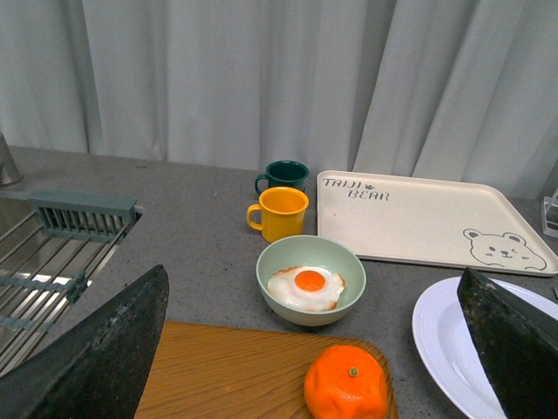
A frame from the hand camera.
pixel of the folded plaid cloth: not found
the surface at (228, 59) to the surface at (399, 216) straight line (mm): 427
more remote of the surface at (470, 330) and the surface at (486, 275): surface at (486, 275)
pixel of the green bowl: (310, 319)
